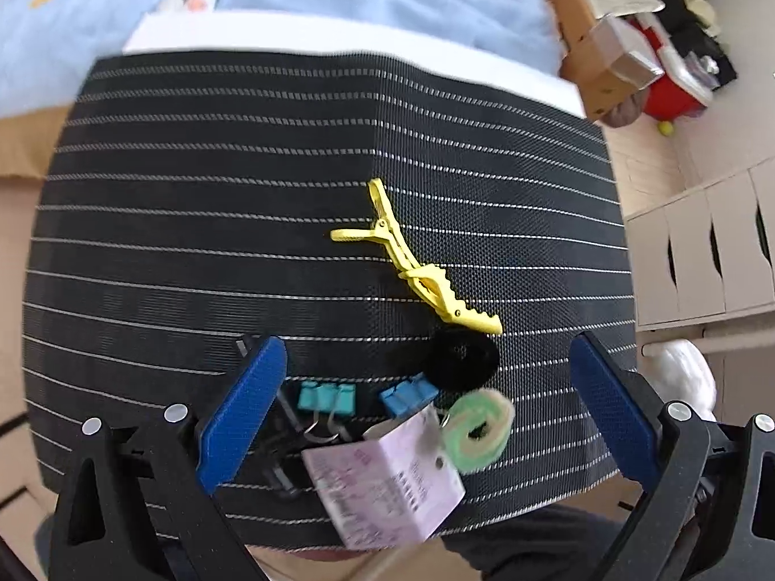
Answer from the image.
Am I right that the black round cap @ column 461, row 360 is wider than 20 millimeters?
Yes.
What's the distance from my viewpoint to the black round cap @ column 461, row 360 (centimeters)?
Its depth is about 16.3 centimeters.
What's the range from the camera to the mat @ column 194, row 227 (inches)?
That's 6.0 inches.
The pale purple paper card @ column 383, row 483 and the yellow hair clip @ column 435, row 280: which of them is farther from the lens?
It's the yellow hair clip.
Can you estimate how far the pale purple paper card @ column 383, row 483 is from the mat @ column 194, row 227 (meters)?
Somewhere around 0.154 meters.
